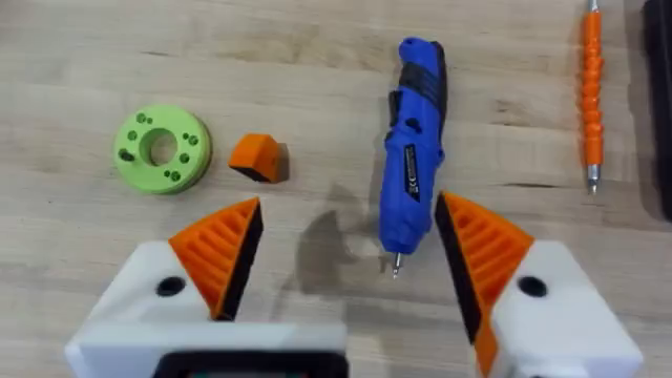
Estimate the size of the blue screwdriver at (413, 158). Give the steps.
Actual size ~ 20.1 cm
Edge pixels: (405, 254), (423, 40)
Size in the image = sqrt((423 - 405)**2 + (254 - 40)**2) = 215 px
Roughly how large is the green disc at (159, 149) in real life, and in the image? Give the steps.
Actual size ~ 9.2 cm
Edge pixels: (113, 149), (210, 149)
Size in the image = 210 - 113 = 97 px
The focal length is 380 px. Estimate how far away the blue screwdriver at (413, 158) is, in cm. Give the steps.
Depth = focal length * actual size / size in the image = 380 * 20.1 / 215 = 35.5 cm
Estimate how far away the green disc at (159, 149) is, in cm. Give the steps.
Depth = focal length * actual size / size in the image = 380 * 9.2 / 97 = 36.0 cm
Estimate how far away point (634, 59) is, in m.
0.396
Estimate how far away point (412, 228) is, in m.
0.333
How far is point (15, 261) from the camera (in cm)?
38.1
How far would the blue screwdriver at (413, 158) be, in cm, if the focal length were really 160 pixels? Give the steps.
Depth = focal length * actual size / size in the image = 160 * 20.1 / 215 = 15.0 cm
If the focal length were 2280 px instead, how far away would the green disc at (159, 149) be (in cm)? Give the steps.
Depth = focal length * actual size / size in the image = 2280 * 9.2 / 97 = 216.2 cm
